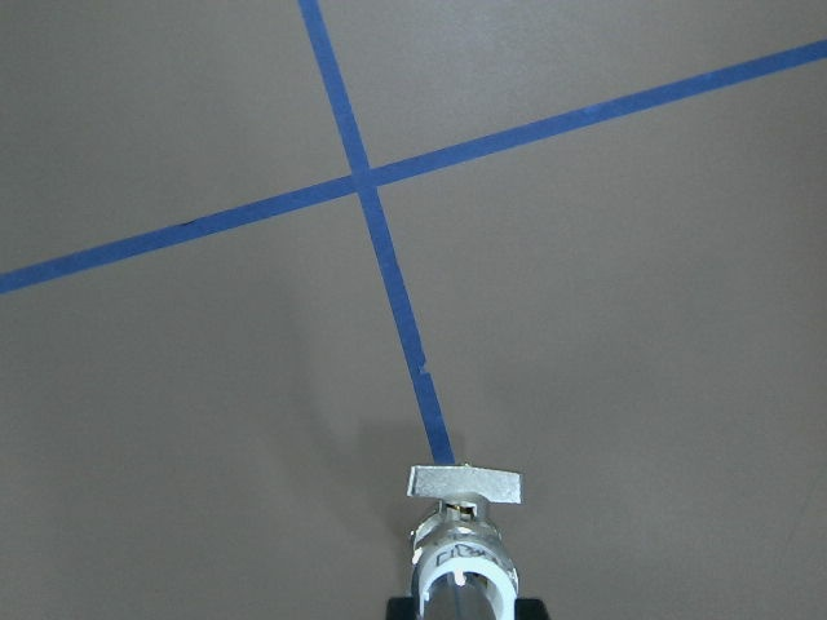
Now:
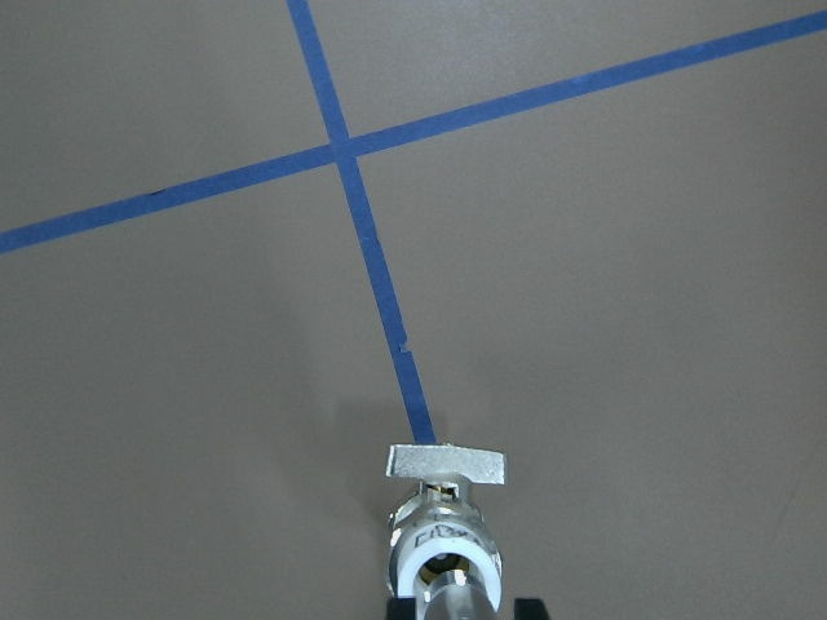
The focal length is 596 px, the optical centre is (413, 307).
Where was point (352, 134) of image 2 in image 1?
[372, 166]
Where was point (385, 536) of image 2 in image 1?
[407, 552]
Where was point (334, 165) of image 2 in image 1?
[355, 195]
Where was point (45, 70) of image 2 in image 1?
[82, 107]
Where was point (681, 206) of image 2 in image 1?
[691, 231]
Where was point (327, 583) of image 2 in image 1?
[351, 596]
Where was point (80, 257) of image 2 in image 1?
[116, 285]
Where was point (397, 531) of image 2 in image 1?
[418, 549]
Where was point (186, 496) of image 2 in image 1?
[217, 512]
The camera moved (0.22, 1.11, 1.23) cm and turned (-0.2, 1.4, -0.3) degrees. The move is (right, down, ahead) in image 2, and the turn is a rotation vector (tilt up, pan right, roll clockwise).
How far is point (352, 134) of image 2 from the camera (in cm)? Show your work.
Match in image 1: (372, 166)
Lens distortion: small
Corrected for the turn = (372, 166) rotated by (0.2, -1.4, 0.3) degrees = (358, 163)
Shift in y = 163 - 134 = 29 px
Pixels from centre = 163 - 307 = -144 px
Depth = (focal length * move down - pixels from centre * move ahead) / shift = (596 * 1.11 - (-144) * 1.23) / 29 = (661.56 - (-177.12)) / 29 = 838.68 / 29 = 28.9 cm
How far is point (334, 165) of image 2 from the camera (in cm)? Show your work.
Match in image 1: (355, 195)
Lens distortion: small
Corrected for the turn = (355, 195) rotated by (0.2, -1.4, 0.3) degrees = (341, 192)
Shift in y = 192 - 165 = 27 px
Pixels from centre = 192 - 307 = -115 px
Depth = (focal length * move down - pixels from centre * move ahead) / shift = (596 * 1.11 - (-115) * 1.23) / 27 = (661.56 - (-141.45)) / 27 = 803.01 / 27 = 29.7 cm
